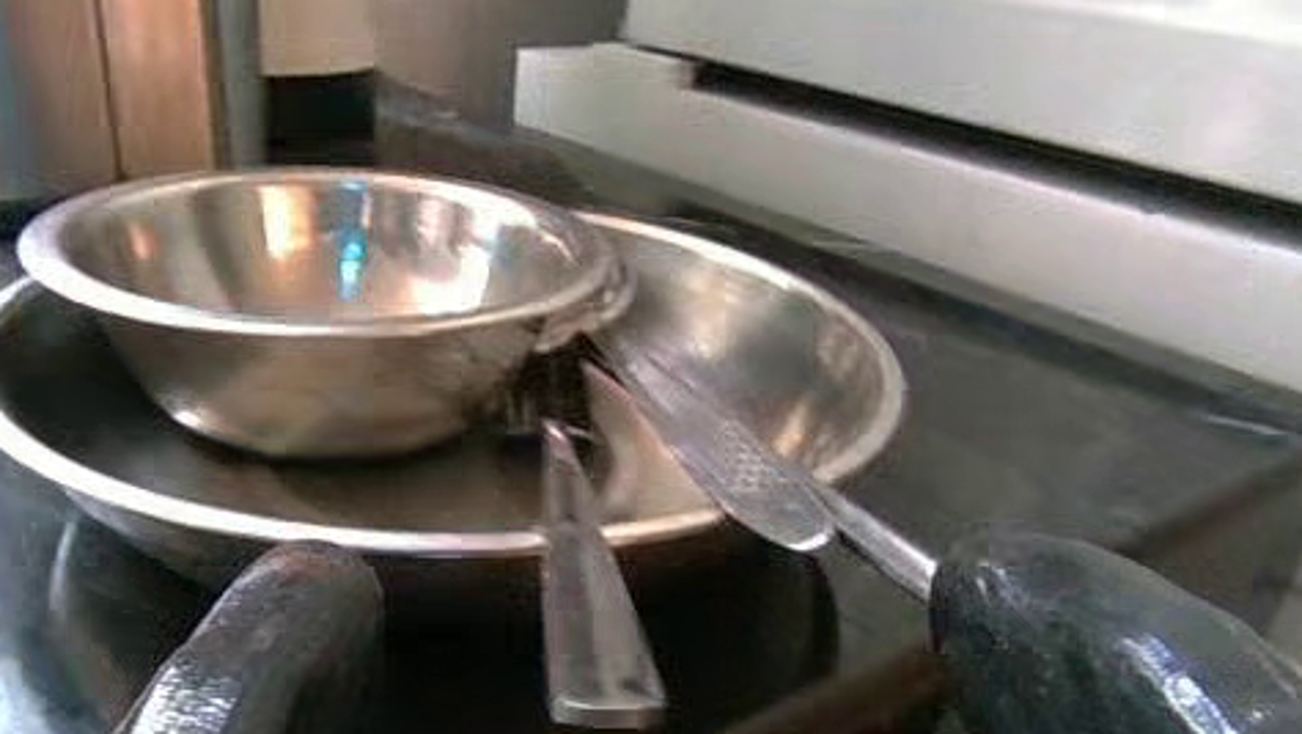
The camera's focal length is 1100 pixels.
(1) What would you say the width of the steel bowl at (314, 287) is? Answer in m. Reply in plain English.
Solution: The steel bowl at (314, 287) is roughly 0.107 m across.
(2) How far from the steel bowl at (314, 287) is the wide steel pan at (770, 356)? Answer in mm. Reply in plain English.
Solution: A string stretched from the wide steel pan at (770, 356) to the steel bowl at (314, 287) would measure 106 mm.
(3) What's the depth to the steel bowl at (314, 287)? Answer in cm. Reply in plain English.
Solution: The steel bowl at (314, 287) is at a depth of 25.6 cm.
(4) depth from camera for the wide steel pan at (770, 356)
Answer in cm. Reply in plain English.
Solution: From where the picture was taken, the wide steel pan at (770, 356) is about 24.5 cm away.
